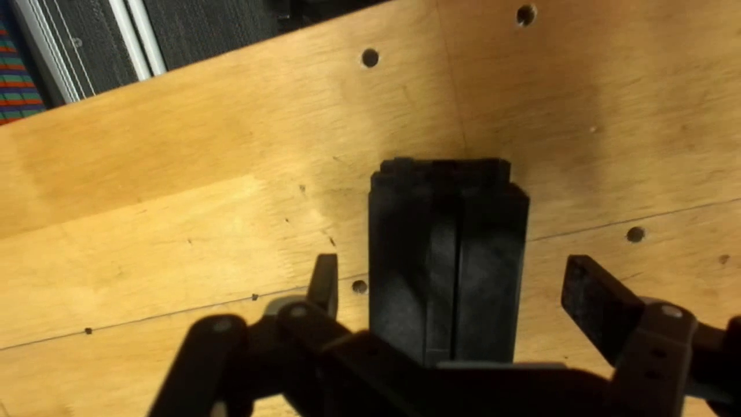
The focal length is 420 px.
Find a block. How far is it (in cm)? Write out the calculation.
Location: (402, 255)
Endpoints: (369, 261), (523, 263)
Apparent size = √((523 - 369)² + (263 - 261)²) = 154 px
Physical size ≈ 7.0 cm
Depth = focal length · physical size / apparent size = 420 · 7.0 / 154 = 19.1 cm
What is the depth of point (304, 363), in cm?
10.7
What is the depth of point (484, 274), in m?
0.19
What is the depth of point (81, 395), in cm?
31.4
